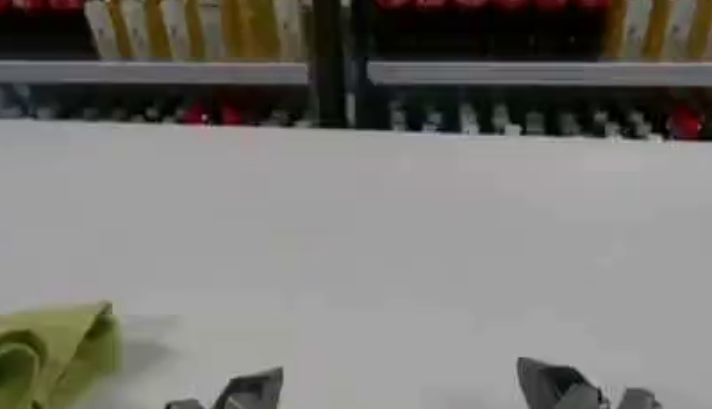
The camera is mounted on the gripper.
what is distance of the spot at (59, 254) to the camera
0.452 m.
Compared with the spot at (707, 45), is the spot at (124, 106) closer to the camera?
Nope.
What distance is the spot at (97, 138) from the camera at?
0.655 m.
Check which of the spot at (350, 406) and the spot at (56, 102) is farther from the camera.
The spot at (56, 102).
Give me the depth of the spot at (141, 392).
0.320 m.
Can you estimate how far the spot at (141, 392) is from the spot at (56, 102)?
1.283 m.
